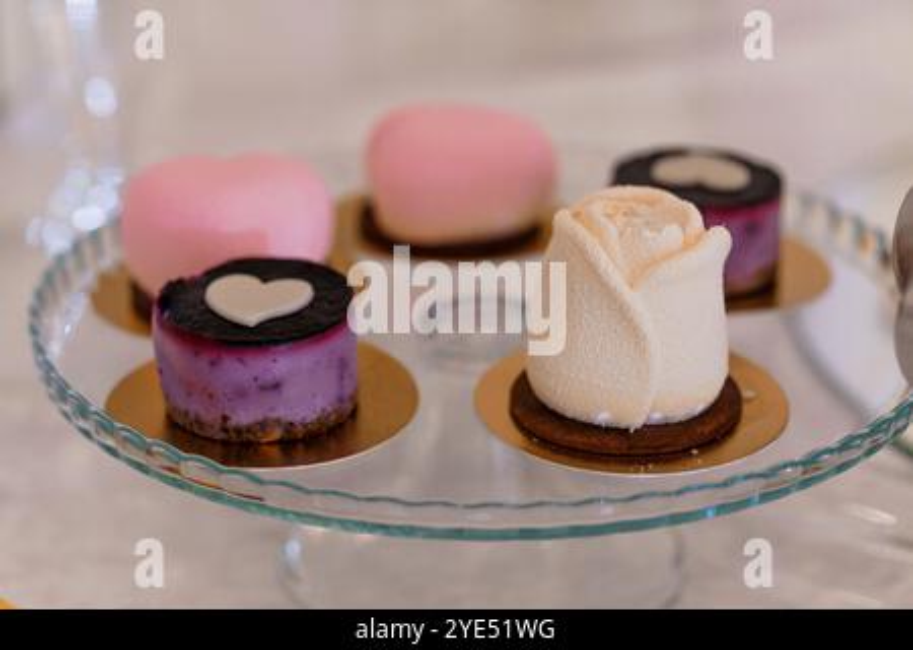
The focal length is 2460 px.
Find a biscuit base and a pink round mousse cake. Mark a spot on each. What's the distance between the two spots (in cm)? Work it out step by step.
Biscuit base: pixel (625, 437), depth: about 71.6 cm
Pink round mousse cake: pixel (220, 216), depth: about 79.0 cm
Offset across the image: about 14.2 cm
Depth offset = 79.0 - 71.6 = 7.4 cm
Straight-line distance = sqrt(offset across the image^2 + depth offset^2) = sqrt(14.2^2 + 7.4^2) = 16.0 cm
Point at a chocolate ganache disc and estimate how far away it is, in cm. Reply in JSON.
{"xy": [268, 332], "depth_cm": 71.7}
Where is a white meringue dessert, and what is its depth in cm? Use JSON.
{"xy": [636, 311], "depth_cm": 70.0}
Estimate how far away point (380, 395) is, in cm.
75.2
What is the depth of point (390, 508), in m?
0.673
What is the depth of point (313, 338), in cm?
71.7
